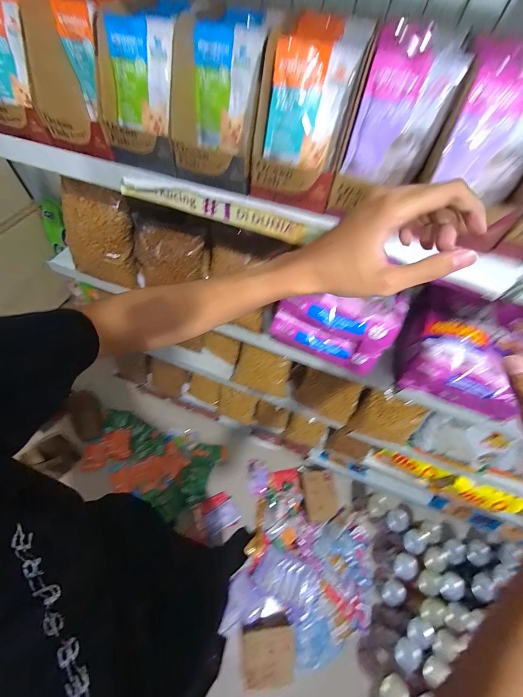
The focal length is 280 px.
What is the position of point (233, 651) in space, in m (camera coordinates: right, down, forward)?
(-0.098, 1.008, 0.992)

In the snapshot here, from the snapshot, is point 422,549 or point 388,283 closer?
point 388,283

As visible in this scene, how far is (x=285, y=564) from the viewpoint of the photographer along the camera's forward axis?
1.096 meters

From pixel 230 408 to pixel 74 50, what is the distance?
922mm

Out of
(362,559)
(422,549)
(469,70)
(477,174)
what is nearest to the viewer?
(469,70)

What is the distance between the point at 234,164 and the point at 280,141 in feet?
0.208

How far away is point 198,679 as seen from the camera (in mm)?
412

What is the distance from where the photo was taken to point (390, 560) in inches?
42.29

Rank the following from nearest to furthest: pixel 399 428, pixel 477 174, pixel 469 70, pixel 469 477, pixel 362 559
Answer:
pixel 469 70 → pixel 477 174 → pixel 399 428 → pixel 469 477 → pixel 362 559

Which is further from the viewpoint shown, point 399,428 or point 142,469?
point 142,469

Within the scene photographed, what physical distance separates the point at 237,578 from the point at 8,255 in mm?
1466

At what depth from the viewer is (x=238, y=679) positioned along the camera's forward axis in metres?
0.944

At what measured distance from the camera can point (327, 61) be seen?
289mm

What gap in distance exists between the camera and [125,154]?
0.366 meters

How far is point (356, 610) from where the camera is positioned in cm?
107.1

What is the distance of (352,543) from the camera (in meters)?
1.147

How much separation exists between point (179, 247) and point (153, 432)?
3.434 ft

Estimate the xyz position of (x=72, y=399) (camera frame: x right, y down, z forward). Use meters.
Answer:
(-0.841, 0.220, 1.222)

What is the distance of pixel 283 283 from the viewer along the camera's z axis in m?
0.253

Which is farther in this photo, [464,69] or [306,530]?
[306,530]

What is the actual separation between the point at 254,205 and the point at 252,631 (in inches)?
50.20

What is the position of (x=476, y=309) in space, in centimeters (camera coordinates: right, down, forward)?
(38.1, -7.3, 51.6)

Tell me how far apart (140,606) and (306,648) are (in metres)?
0.844
